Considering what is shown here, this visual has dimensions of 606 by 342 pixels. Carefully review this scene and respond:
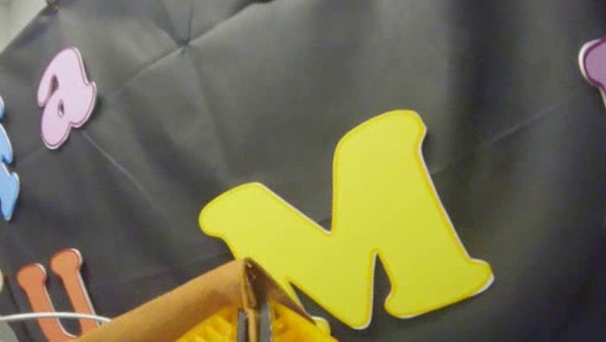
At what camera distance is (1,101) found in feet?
2.523

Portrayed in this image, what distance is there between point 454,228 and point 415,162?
103mm

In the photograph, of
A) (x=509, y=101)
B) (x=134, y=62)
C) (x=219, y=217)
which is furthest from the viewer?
(x=134, y=62)

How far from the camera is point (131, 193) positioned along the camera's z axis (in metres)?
0.600

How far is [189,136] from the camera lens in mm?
575

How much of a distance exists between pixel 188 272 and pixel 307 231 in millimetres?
212

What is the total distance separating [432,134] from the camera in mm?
447

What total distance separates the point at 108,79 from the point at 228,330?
69.0 centimetres

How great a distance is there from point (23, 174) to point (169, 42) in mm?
520

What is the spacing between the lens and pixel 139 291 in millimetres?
575

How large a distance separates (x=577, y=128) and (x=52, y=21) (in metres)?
1.085

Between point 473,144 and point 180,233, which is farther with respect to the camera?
point 180,233

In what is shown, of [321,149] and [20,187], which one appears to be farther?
[20,187]

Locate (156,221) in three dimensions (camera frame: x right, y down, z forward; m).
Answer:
(-0.234, 0.096, 0.576)

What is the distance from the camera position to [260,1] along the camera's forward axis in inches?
22.09

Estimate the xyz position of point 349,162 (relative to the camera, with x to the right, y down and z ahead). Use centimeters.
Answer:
(5.9, -1.1, 47.6)

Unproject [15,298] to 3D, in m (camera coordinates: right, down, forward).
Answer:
(-0.728, 0.398, 0.730)

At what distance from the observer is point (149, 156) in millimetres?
598

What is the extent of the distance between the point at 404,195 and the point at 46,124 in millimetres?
751

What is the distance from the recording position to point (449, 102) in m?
0.445

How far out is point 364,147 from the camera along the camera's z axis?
0.471 metres

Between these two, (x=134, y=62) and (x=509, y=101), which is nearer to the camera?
(x=509, y=101)

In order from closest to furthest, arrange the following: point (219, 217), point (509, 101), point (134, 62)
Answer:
point (509, 101)
point (219, 217)
point (134, 62)
